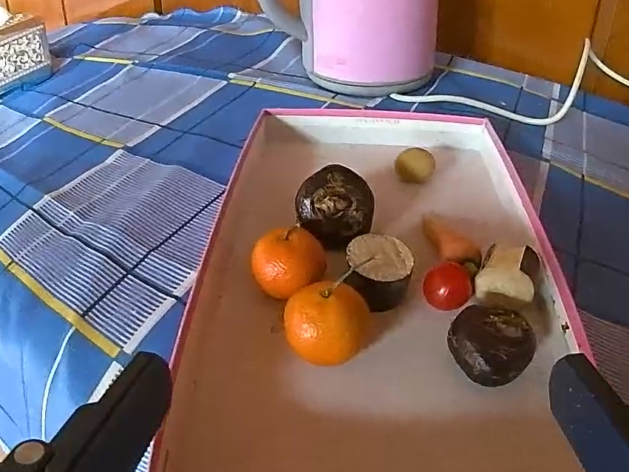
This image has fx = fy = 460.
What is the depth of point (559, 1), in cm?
48.1
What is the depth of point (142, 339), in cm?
21.7
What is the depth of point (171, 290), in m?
0.246
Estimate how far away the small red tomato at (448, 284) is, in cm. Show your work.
True size ~ 2.6 cm
Edges: (423, 289), (472, 281)
Size in the image = sqrt((472 - 423)**2 + (289 - 281)**2) = 50 px
Depth = focal length * true size / size in the image = 460 * 2.6 / 50 = 23.9 cm
